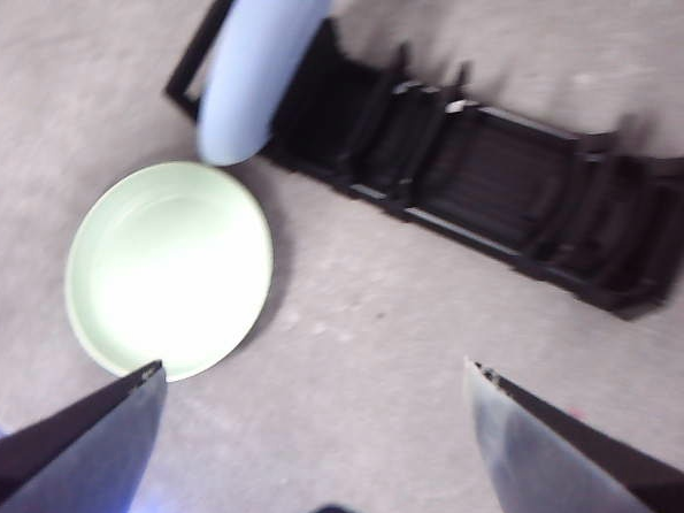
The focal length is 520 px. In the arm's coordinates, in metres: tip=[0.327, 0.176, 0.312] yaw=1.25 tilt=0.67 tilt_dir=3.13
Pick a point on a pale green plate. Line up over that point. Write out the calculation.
Pale green plate: pixel (169, 269)
Where the gripper would land: (407, 402)
Offset right in the picture ≈ -0.217 m
Offset up in the picture ≈ 0.119 m
Picture right, in the arm's axes = (cos(yaw), sin(yaw)) = (cos(1.25), sin(1.25)) = (0.315, 0.949)
Picture up, in the arm's axes = (-sin(yaw), cos(yaw)) = (-0.949, 0.315)
Move = offset right · picture right + offset up · picture up = -0.217 · (0.315, 0.949) + 0.119 · (-0.949, 0.315) = (-0.181, -0.168) m
Target = tip + move = (0.327, 0.176) + (-0.181, -0.168) = (0.146, 0.008) m
Length of the move = √((-0.181)² + (-0.168)²) = 0.247 m
Lined up before the move (within 0.02 m)? 0.247 ≥ 0.02, so no
